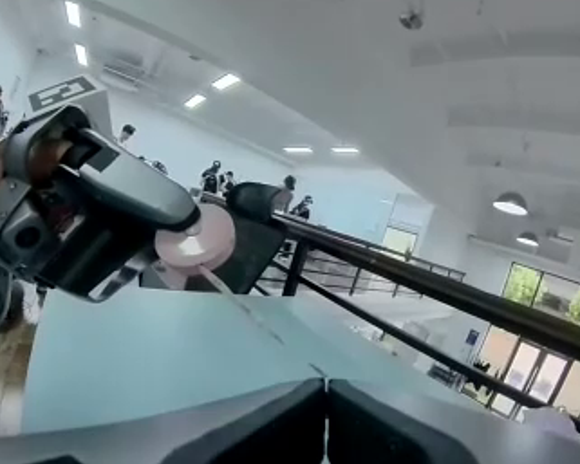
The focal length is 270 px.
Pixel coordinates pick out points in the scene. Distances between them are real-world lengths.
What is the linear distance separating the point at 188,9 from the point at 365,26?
203.6 cm

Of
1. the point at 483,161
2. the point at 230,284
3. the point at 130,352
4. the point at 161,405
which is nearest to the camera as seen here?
the point at 161,405

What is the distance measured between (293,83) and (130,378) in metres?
2.888

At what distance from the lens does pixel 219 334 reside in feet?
1.957

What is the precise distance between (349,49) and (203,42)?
167.5 cm

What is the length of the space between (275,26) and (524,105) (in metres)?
3.508

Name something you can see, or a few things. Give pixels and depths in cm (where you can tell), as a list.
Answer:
- pink case (194,246): 16.1 cm
- tape (268,327)

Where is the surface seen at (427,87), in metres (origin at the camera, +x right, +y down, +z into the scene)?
(2.065, -2.288, 3.646)

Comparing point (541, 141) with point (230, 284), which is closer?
point (230, 284)

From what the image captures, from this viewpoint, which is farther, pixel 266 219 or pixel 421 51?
pixel 421 51

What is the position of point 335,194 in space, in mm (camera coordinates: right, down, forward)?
(977, -838, 5911)

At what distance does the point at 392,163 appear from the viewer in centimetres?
387.8

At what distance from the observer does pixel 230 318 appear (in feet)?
2.300

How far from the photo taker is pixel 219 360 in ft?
1.643

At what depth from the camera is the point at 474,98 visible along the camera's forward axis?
3.333m

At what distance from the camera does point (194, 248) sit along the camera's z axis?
0.161 meters

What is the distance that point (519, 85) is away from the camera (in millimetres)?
2611

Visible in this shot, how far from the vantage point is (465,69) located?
9.437 feet
